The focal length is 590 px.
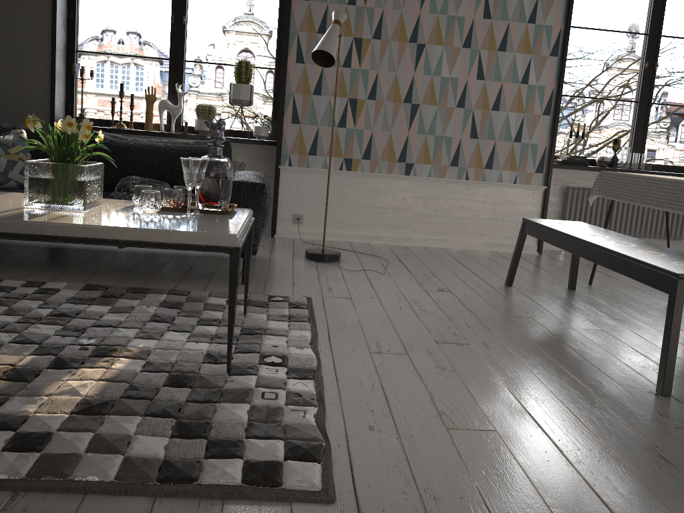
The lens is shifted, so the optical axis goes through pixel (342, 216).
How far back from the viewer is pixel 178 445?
1.56 m

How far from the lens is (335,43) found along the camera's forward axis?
381 centimetres

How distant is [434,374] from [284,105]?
10.1 feet

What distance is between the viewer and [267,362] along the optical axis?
216 centimetres

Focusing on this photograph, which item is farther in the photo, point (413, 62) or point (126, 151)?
point (413, 62)

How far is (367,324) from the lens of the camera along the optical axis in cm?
279

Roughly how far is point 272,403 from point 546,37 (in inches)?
165

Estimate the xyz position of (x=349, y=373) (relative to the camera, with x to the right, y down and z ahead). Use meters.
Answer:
(0.03, 0.58, 2.17)

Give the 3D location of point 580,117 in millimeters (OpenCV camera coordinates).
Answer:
(14822, -6096, 36683)

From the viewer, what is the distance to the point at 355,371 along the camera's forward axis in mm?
2202

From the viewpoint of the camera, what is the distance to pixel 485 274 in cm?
411

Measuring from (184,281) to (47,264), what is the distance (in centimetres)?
83

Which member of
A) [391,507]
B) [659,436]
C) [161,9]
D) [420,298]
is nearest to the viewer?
[391,507]

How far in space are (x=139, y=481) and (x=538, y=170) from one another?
439 cm

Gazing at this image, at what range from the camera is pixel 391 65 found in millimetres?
4852

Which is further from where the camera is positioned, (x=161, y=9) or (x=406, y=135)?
(x=161, y=9)

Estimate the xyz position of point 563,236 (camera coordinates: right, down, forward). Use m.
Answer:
(1.19, 0.11, 3.17)

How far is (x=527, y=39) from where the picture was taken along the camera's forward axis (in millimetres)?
4913

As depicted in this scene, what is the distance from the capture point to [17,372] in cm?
192

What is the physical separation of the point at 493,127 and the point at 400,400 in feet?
11.4

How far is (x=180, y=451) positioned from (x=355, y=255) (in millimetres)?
2959

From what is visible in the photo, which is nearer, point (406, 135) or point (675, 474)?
point (675, 474)

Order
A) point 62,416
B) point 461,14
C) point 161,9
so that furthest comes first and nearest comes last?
point 161,9, point 461,14, point 62,416
